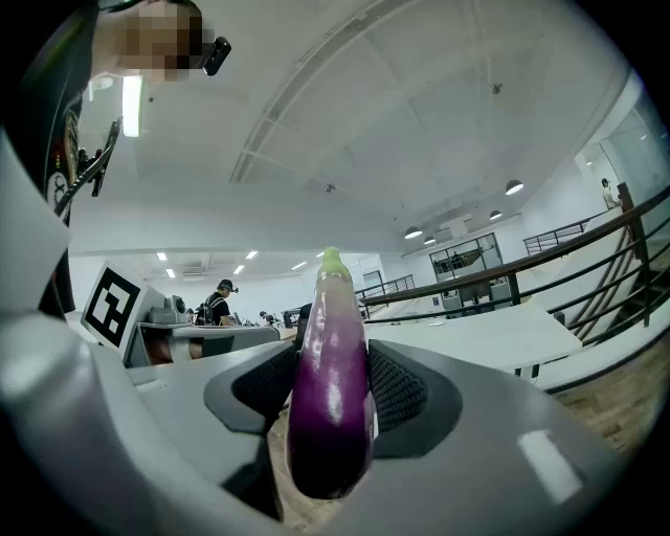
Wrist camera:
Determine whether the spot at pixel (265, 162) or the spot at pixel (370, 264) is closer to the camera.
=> spot at pixel (265, 162)
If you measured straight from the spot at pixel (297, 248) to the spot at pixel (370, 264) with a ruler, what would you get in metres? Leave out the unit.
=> 3.49
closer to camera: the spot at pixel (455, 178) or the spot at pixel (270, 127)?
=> spot at pixel (270, 127)
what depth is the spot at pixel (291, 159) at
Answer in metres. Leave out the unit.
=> 2.52
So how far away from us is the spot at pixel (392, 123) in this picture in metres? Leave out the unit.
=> 2.19
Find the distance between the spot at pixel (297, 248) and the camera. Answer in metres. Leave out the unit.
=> 3.21
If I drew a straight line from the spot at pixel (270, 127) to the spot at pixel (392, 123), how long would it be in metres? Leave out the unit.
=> 2.10
